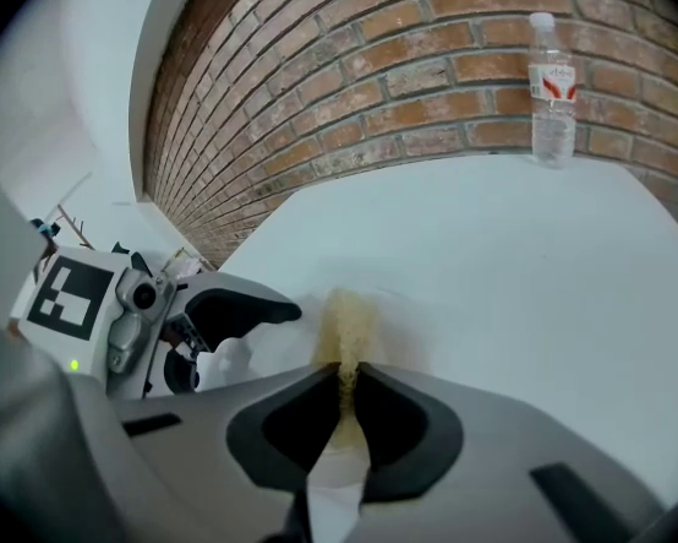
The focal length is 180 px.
- far object the point at (356, 223) vs the plate at (245, 358): point at (356, 223)
- sensor-to-point at (257, 197) distance (metres): 0.67
- deeper object, the point at (453, 337) vs the point at (203, 278): point at (203, 278)
- farther object (the point at (458, 173) | the point at (403, 234)): point at (458, 173)
- lens-to-point at (227, 174) distance (metres): 0.64
- range the plate at (245, 358) to the point at (203, 278) (metres): 0.10
